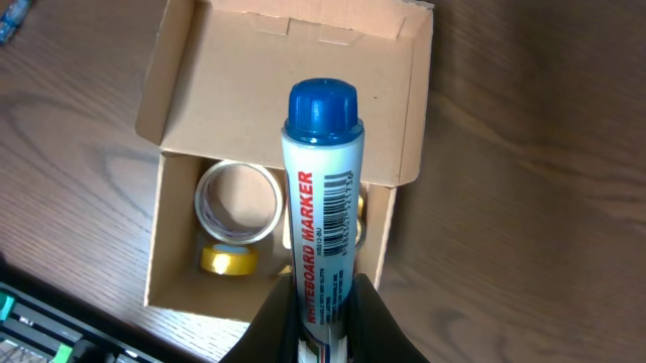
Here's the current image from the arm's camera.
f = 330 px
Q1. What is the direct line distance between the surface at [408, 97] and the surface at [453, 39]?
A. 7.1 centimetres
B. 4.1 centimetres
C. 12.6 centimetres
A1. C

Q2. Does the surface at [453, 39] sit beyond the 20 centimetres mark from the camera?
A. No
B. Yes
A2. B

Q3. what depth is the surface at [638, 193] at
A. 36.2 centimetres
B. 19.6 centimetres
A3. A

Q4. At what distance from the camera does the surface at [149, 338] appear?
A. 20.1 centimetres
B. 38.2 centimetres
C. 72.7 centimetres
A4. B

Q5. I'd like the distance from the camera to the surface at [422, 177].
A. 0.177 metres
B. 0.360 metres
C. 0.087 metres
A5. B

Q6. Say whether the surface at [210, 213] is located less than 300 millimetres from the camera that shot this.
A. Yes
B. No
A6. B

